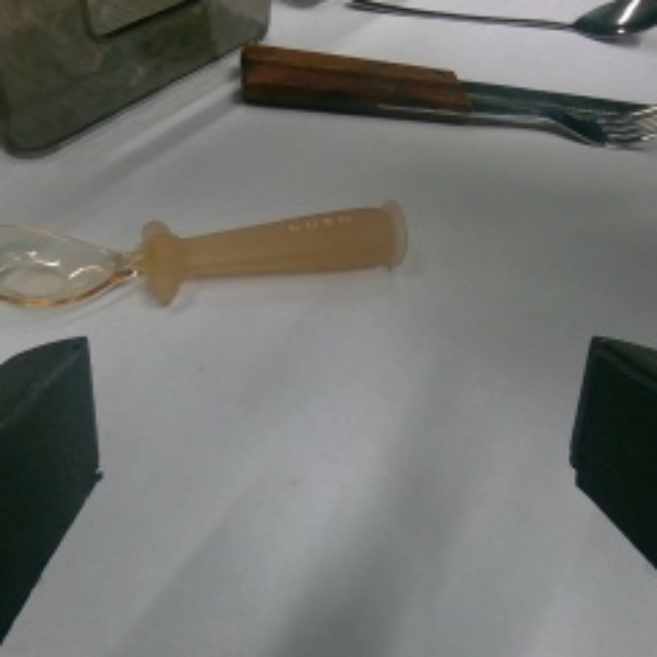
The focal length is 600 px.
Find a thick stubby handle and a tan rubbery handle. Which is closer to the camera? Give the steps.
Thick stubby handle: pixel (291, 78), depth ≈ 24.9 cm
Tan rubbery handle: pixel (340, 239), depth ≈ 18.5 cm
Compare the depths: 18.5 < 24.9
Closer: tan rubbery handle
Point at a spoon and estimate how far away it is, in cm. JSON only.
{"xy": [34, 266], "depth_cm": 17.9}
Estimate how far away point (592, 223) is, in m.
0.227
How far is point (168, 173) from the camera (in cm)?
21.5
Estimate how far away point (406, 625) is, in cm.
12.7
